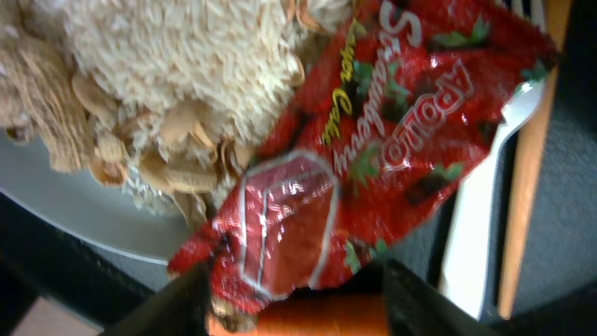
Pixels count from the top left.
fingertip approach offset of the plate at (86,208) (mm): 39
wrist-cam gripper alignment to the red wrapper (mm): right: 23 and up: 41
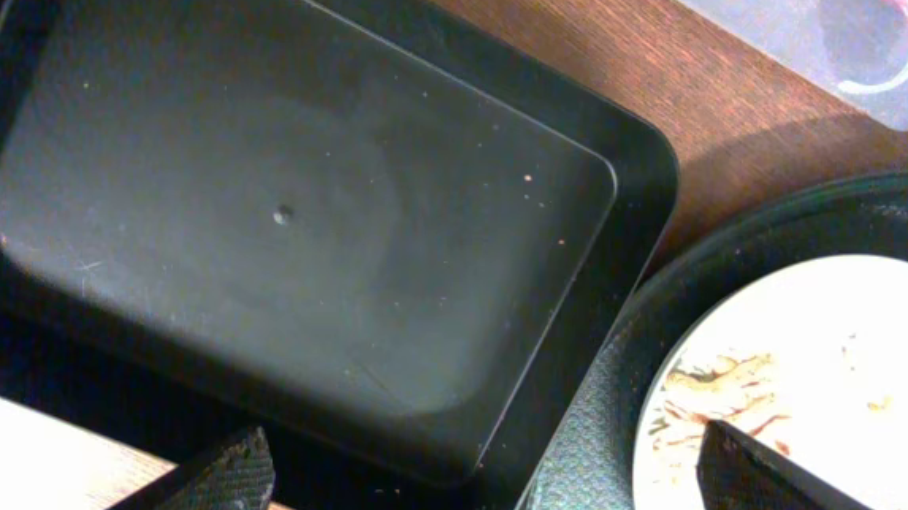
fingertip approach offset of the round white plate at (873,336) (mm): 134
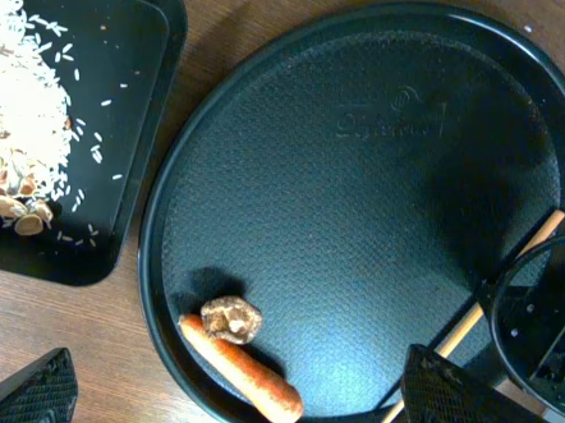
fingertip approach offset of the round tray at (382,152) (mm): 226
